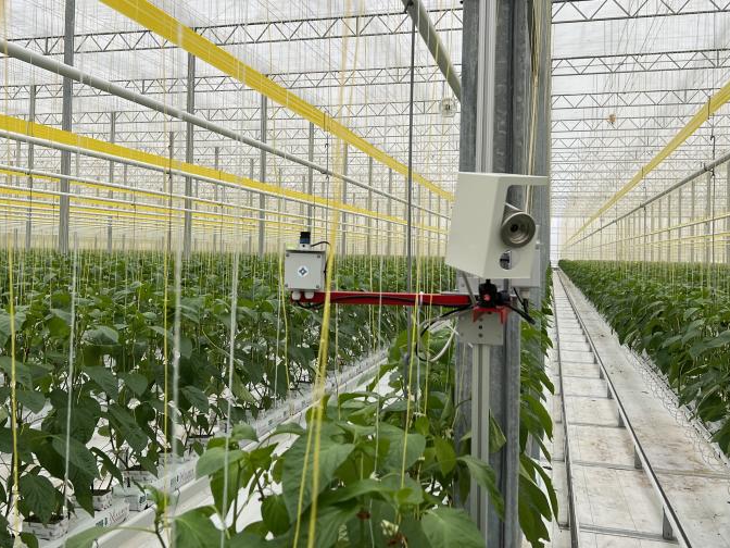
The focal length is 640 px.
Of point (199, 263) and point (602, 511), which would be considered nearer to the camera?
point (602, 511)

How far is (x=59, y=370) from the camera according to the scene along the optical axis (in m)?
2.55

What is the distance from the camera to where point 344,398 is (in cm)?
176

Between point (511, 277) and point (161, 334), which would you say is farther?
point (161, 334)

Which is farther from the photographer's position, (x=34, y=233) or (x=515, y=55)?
(x=34, y=233)

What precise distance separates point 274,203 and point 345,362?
33.9 feet

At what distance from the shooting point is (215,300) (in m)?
3.66

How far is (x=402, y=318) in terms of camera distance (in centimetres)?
732

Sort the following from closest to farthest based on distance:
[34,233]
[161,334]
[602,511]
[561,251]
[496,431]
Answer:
[496,431] < [161,334] < [602,511] < [34,233] < [561,251]

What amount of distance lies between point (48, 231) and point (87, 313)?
706 inches

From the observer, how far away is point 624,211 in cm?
2469

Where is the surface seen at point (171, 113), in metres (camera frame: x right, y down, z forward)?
(-0.57, -0.47, 1.86)

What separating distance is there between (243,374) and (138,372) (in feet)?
3.15

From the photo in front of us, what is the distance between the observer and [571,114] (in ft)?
70.9

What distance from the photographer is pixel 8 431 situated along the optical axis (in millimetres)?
1886

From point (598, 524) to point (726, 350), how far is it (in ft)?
5.13

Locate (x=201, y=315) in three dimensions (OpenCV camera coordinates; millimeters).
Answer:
(-867, 221, 3364)

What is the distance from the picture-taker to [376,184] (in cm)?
2201

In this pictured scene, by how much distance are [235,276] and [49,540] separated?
203 centimetres

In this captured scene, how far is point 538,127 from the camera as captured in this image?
467 centimetres

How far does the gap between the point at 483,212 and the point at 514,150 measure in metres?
0.44

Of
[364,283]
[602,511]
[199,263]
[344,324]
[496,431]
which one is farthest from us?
[199,263]

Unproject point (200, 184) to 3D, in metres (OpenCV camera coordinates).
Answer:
(-5.28, -2.87, 20.37)
